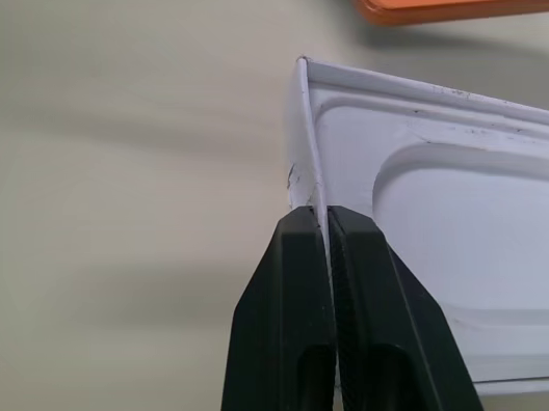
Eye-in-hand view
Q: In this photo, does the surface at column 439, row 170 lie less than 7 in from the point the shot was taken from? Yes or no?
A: yes
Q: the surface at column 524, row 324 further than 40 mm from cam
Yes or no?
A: yes
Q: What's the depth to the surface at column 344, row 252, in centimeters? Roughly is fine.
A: I'd say 7 cm.
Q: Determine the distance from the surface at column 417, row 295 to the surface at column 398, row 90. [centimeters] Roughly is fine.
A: Approximately 8 cm.
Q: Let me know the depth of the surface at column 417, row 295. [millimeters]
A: It's roughly 68 mm from the lens.
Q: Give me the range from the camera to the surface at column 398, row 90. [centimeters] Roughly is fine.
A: Close to 12 cm.
